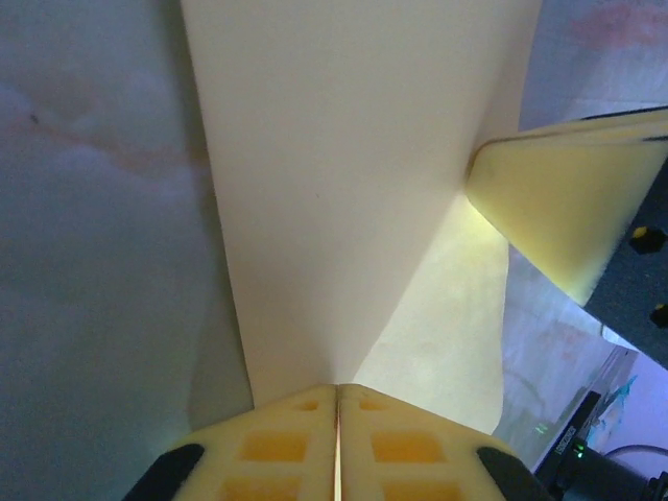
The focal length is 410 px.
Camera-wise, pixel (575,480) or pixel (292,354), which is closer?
Pixel (292,354)
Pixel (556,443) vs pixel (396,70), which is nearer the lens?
Pixel (396,70)
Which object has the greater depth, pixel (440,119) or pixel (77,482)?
Pixel (440,119)
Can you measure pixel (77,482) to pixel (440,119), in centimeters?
Approximately 9.3 centimetres
